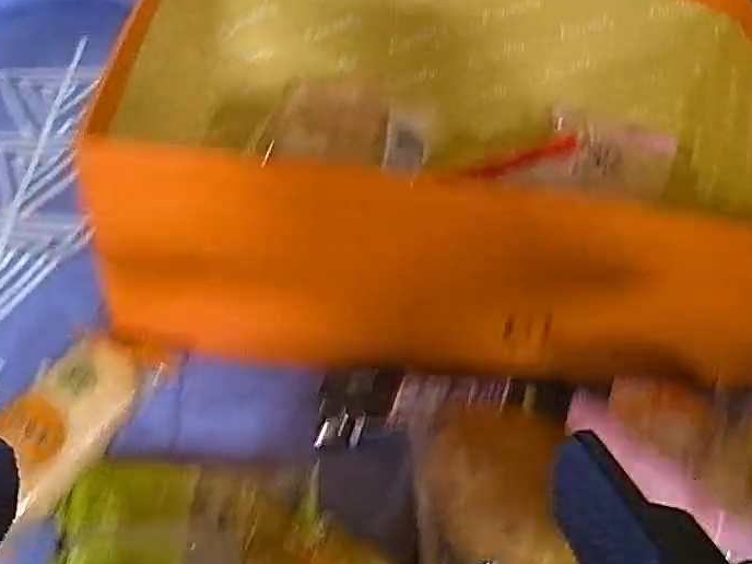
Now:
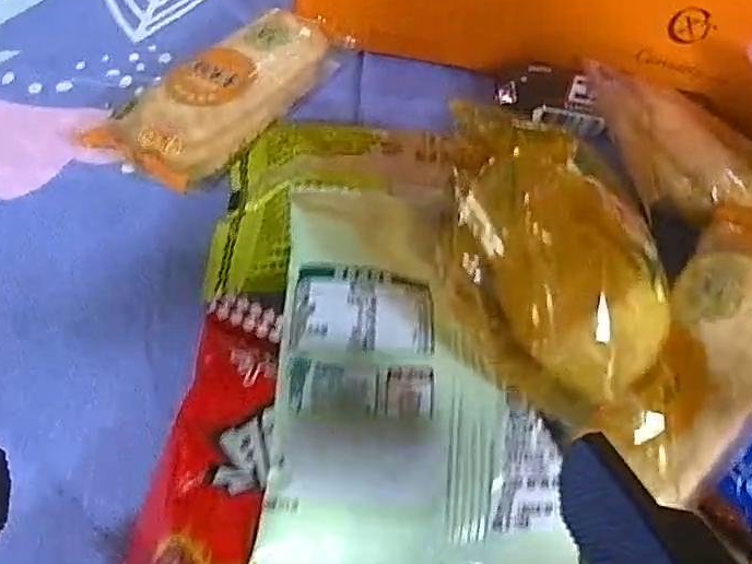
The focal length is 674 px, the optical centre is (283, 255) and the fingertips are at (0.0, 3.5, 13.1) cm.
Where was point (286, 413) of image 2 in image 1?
out of view
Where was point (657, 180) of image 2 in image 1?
[449, 547]
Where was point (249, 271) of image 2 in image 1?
out of view
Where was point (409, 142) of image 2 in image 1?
[216, 494]
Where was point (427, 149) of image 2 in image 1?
[231, 507]
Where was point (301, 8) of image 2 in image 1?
[114, 332]
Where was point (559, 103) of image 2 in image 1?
[378, 422]
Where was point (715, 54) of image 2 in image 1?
[552, 347]
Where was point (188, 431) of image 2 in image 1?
out of view
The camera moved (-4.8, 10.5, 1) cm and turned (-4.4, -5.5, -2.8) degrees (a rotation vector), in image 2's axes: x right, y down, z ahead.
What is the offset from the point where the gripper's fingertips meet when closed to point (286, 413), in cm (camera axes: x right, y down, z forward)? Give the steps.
Same point in image 1: out of view, so can't triangulate
Depth by eye: about 14.3 cm
Right of the camera = (x - centre x) * depth / focal length = (286 - 283) * 14.3 / 674 = 0.1 cm
Down from the camera = (y - centre y) * depth / focal length = (413 - 255) * 14.3 / 674 = 3.4 cm
From the fingertips = (right, down, depth) - fingertips = (0.1, 3.4, 14.3) - (0.0, 3.5, 13.1) = (0.1, -0.1, 1.2) cm
Would closing now pinch that exact spot? maybe
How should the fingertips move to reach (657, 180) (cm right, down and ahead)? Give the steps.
Same point in image 1: (449, 547)
Lens distortion: too large to triangulate
Depth by eye: about 18.1 cm
Right of the camera: about 11.4 cm
Down from the camera: about -2.3 cm
From the fingertips = (right, down, depth) - fingertips = (11.4, -2.3, 18.1) - (0.0, 3.5, 13.1) = (11.4, -5.8, 5.0) cm
Would closing now pinch that exact spot? no
